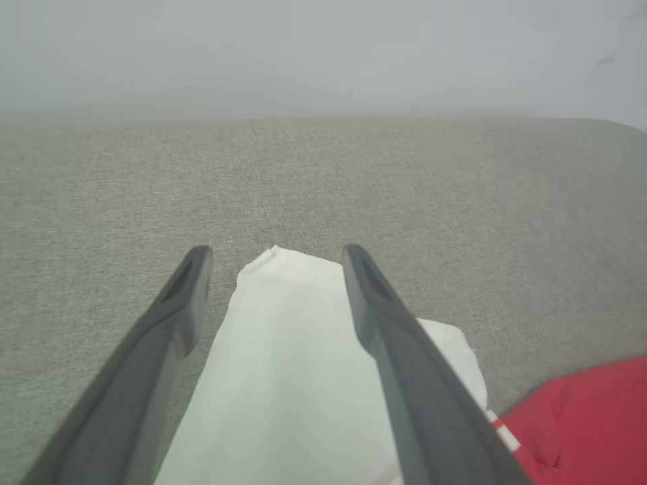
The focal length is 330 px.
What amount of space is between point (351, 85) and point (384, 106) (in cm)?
7.6

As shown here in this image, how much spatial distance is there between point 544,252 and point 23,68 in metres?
0.52

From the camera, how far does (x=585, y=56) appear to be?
1.816 feet

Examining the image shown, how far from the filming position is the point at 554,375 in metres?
0.21

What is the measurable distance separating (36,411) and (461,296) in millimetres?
238

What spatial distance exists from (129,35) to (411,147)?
312mm

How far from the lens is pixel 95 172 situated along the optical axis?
0.712 feet

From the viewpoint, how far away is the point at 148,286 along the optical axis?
17.7cm

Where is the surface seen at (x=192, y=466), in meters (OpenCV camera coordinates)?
(-0.056, 0.097, 0.139)

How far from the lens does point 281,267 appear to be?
20.3 cm

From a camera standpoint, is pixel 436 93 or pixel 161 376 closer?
pixel 161 376

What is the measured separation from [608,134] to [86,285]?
57.4 cm

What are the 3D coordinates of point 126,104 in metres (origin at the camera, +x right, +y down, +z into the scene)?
(-0.242, -0.170, 0.378)

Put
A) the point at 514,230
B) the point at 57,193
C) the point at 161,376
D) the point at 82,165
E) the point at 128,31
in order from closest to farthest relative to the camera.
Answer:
the point at 161,376
the point at 57,193
the point at 82,165
the point at 514,230
the point at 128,31

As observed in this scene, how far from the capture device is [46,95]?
0.34m

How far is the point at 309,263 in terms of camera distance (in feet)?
0.68

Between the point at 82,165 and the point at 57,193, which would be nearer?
the point at 57,193

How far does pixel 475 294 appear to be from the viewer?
23.0 centimetres

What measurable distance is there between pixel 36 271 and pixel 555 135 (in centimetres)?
50.2

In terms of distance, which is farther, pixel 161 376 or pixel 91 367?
pixel 91 367

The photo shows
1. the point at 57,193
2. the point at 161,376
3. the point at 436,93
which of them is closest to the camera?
the point at 161,376

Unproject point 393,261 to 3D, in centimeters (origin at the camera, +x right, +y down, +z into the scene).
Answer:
(4.6, 1.2, 22.8)

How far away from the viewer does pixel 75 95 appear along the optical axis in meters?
0.35
